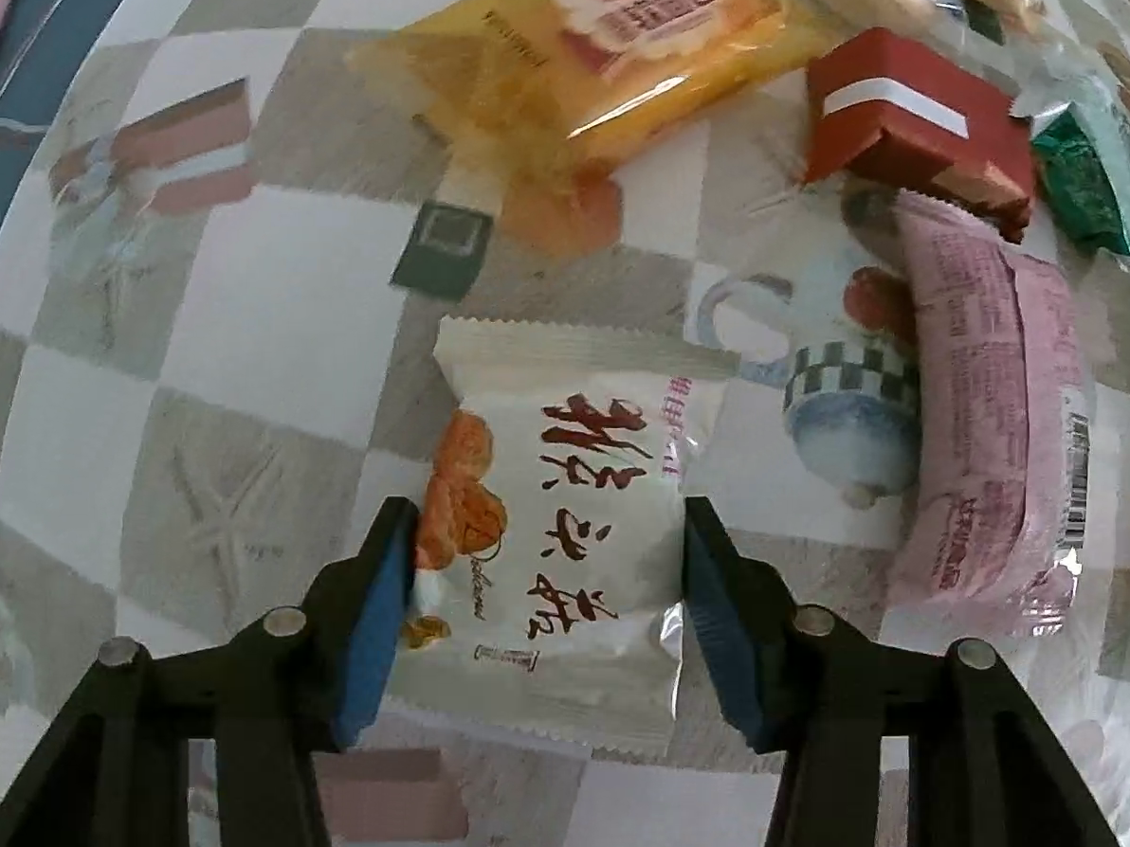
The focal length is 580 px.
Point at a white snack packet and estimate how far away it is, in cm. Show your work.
Location: (546, 589)
Endpoints: (424, 504), (681, 550)
Size in pixels = sqrt((681 - 424)^2 + (550 - 504)^2) = 261 px
Real size: about 5.0 cm
Depth = focal length * real size / size in pixels = 580 * 5.0 / 261 = 11.1 cm
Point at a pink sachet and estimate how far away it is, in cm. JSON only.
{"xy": [999, 530], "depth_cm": 8.8}
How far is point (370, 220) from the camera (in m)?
0.14
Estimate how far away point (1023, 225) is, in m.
0.13
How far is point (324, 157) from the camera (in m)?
0.15
